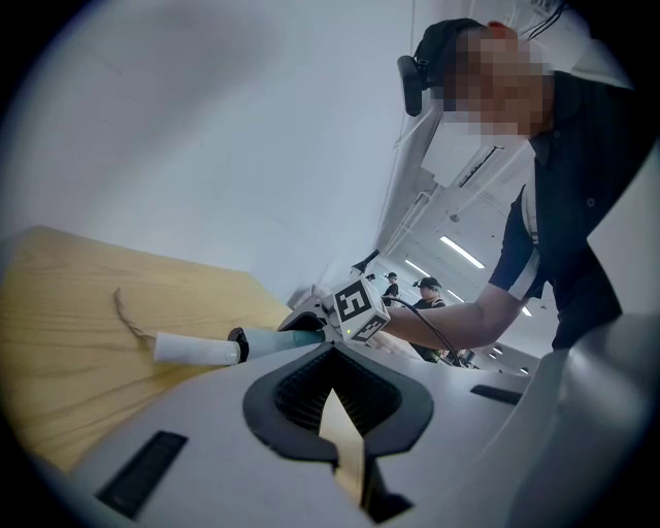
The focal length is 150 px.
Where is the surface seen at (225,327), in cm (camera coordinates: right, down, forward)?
(-19.2, 11.6, 24.3)

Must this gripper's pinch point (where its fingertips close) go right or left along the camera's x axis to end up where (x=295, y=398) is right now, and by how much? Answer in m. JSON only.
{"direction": "left", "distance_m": 0.025}

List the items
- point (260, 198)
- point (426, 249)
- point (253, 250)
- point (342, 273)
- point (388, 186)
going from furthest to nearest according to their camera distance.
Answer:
point (426, 249) > point (342, 273) > point (388, 186) > point (253, 250) > point (260, 198)

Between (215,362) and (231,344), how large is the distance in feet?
0.097

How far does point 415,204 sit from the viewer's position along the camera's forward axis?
100.00 inches

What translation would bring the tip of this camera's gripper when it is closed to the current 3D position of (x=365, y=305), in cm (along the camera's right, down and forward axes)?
(4.0, 0.4, 9.8)

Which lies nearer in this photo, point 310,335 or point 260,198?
point 310,335

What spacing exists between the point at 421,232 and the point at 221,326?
4809mm

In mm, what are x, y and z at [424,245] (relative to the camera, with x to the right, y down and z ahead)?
(2776, -544, 4190)

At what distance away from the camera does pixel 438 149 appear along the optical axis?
1.386 meters

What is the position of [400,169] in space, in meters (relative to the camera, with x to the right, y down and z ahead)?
(0.901, -1.218, 1.724)

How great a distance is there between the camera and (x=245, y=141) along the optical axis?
0.912ft

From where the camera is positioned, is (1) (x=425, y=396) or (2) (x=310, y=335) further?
(2) (x=310, y=335)

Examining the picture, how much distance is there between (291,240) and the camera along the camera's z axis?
70.6 cm

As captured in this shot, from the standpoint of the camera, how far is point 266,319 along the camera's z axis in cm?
36.5

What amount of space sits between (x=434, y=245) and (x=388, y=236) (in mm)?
1424

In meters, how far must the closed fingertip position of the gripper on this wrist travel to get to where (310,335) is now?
0.197

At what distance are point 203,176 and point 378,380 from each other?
0.421m

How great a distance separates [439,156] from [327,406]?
2.429 meters

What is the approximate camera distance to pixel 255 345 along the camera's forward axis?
0.583 feet

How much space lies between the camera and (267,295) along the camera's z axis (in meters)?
0.497

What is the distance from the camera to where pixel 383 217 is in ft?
8.685

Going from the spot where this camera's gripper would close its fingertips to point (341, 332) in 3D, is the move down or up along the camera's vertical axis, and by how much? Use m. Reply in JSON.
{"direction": "down", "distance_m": 0.043}

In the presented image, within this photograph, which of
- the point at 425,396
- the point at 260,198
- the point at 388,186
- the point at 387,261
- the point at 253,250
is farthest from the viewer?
the point at 387,261

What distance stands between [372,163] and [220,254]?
1052mm

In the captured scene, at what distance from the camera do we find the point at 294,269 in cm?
92.0

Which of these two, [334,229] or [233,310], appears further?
[334,229]
